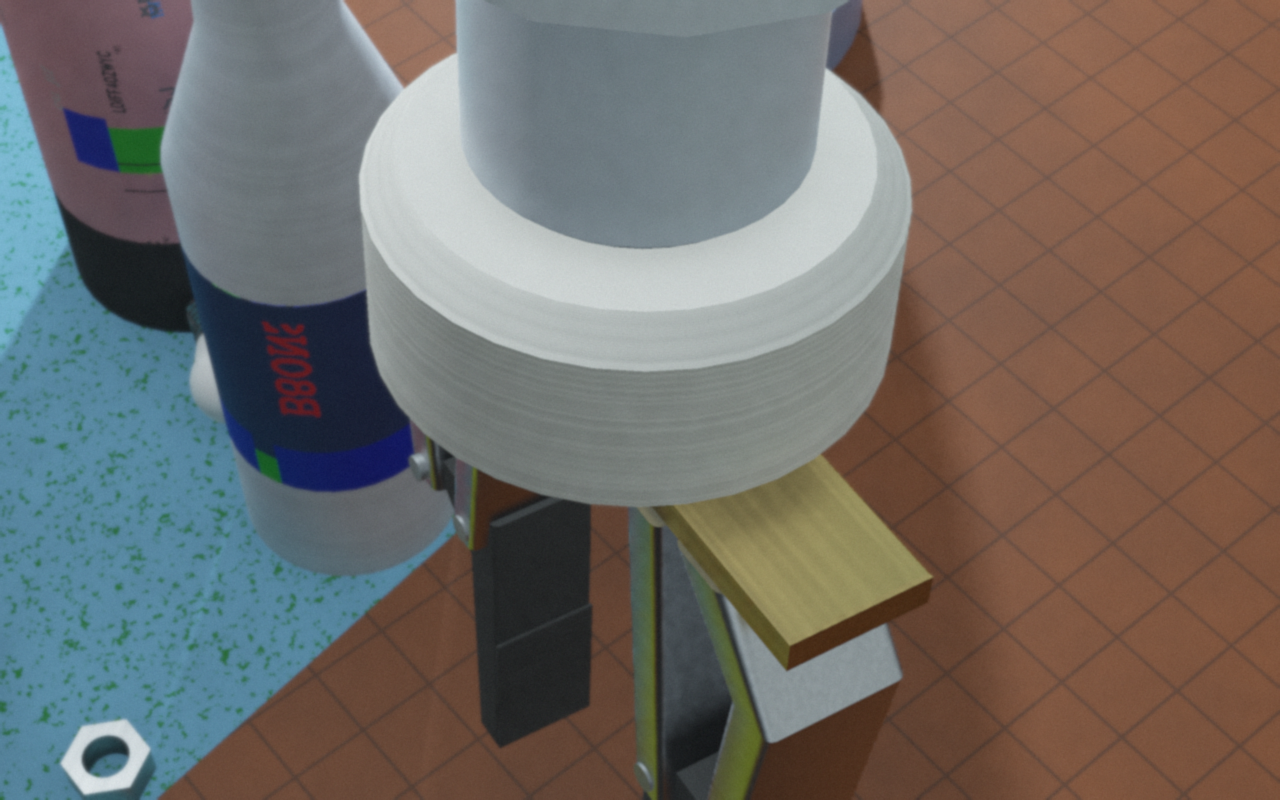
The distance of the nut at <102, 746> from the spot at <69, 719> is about 0.016 m.
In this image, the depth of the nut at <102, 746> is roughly 0.571 m.
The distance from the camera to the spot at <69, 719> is 0.581 m.
